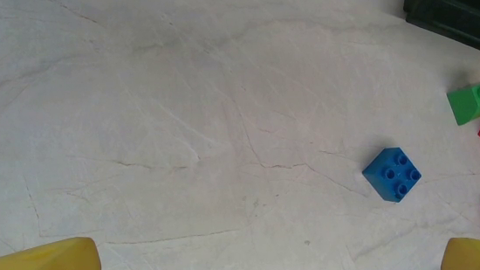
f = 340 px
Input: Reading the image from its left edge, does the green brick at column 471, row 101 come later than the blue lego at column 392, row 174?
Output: yes
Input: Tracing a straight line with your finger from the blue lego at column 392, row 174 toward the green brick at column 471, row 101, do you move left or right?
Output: right
